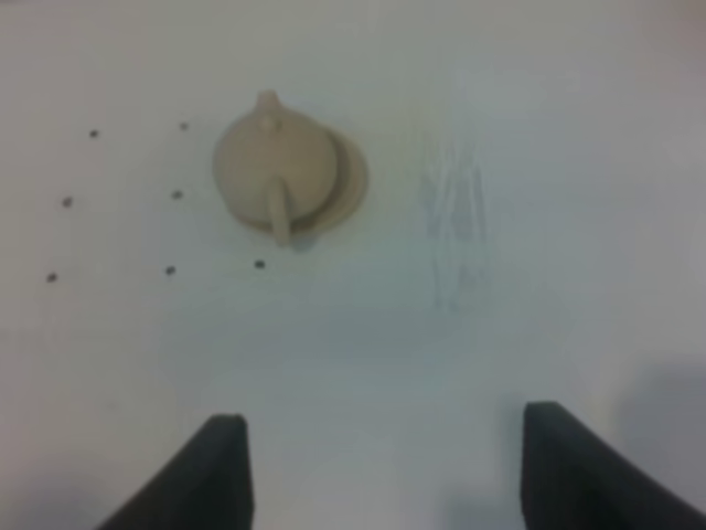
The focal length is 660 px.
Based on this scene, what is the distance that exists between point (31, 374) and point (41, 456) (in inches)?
2.35

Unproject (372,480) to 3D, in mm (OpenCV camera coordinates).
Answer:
(13, 125, 392)

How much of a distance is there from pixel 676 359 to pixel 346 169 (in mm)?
262

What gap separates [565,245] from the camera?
46.3cm

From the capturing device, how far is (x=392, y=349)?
436 millimetres

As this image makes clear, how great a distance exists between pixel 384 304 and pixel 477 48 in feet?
0.859

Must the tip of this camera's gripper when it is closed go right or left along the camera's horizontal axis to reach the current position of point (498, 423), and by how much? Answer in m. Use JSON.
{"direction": "right", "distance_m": 0.084}

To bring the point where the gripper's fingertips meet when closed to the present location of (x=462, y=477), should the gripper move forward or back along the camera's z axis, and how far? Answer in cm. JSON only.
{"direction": "back", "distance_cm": 2.9}

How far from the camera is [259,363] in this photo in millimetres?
441

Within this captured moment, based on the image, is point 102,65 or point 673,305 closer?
point 673,305

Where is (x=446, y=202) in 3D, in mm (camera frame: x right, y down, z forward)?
(71, -49, 494)

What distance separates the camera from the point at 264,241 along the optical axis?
49.2 cm

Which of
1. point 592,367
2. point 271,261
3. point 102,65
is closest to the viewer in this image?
point 592,367

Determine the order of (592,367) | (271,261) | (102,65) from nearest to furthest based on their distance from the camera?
(592,367) → (271,261) → (102,65)

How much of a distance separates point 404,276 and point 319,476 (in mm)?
375

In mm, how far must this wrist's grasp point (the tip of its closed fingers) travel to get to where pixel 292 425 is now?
307

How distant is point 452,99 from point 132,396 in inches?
13.21

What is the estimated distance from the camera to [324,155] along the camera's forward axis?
0.468 meters

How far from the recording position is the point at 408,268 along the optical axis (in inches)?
18.38

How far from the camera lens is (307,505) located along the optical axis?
0.085 metres

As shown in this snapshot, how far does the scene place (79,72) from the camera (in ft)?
2.007

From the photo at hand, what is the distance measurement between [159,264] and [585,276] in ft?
0.989

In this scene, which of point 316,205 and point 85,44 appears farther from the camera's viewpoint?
point 85,44

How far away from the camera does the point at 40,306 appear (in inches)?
18.99

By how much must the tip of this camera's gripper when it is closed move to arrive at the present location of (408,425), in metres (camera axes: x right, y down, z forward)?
(0.031, 0.065, 0.288)

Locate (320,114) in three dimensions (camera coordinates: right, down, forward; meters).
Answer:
(-0.025, -0.129, 0.555)
